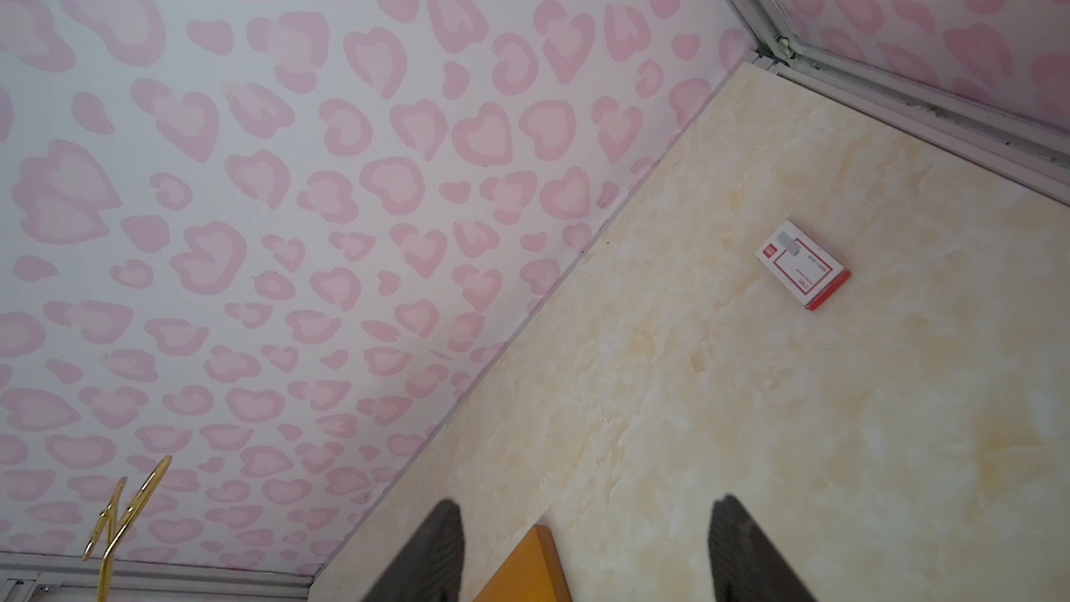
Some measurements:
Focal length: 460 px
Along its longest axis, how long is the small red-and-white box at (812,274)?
2.7 inches
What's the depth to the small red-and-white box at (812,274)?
14.1 inches
